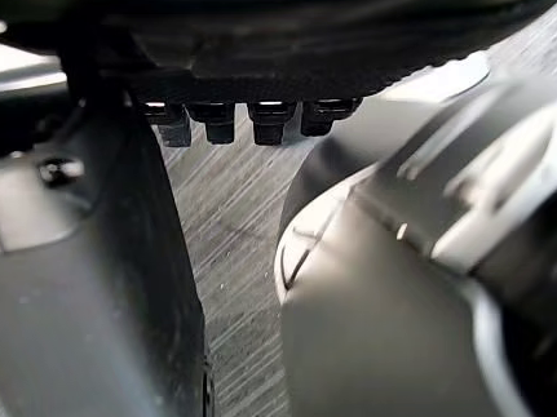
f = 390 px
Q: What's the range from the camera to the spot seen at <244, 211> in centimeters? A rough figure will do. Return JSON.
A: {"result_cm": 62}
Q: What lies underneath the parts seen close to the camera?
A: A grey surface with light streaks
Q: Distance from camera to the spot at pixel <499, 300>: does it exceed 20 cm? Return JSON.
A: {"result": false}
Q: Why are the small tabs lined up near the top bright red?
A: They aren't red; those small tabs are black.
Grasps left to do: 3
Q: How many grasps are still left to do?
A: There are 3 grasps left to do.
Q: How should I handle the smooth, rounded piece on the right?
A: Use a gentle, steady grip on its smooth side so you don't scratch it.
